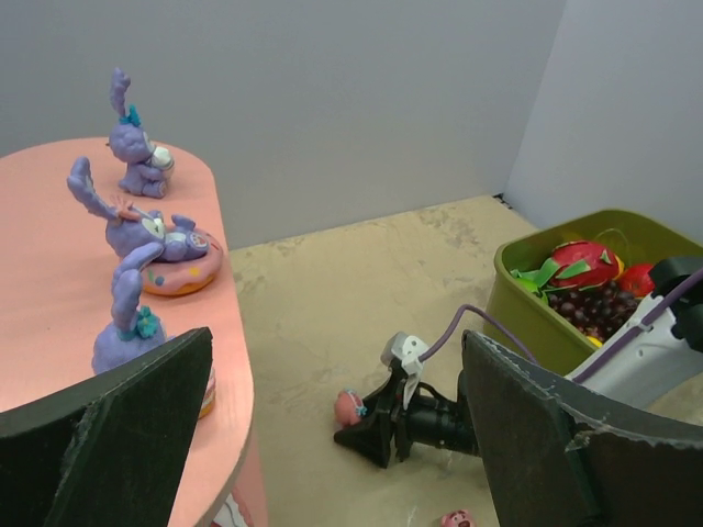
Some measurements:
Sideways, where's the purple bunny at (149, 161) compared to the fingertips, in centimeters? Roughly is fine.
15cm to the left
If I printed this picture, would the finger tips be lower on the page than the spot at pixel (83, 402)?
no
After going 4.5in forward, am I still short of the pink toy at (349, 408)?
yes
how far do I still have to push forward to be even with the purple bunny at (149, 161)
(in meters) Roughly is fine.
approx. 0.20m
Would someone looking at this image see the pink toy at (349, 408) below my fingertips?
yes
